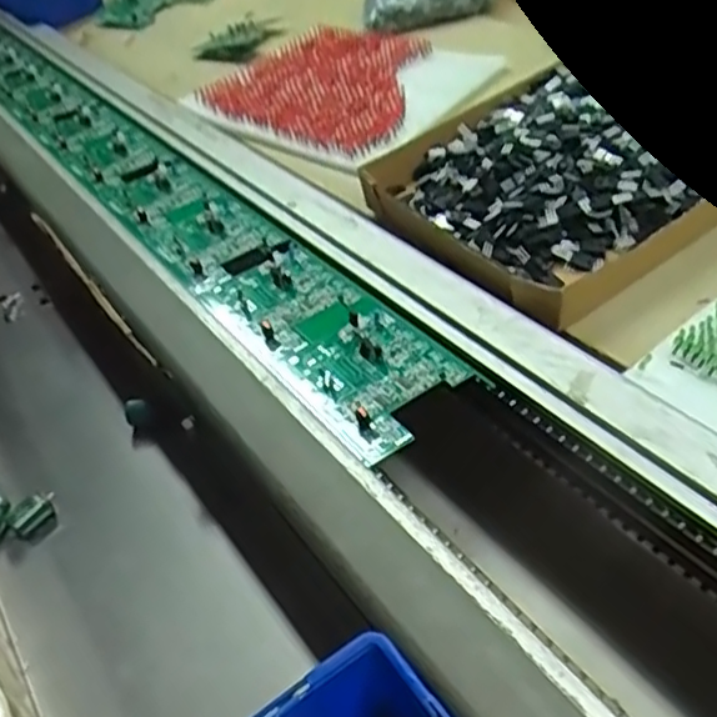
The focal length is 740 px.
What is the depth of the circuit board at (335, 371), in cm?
49.0
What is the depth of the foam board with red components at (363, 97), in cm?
76.7
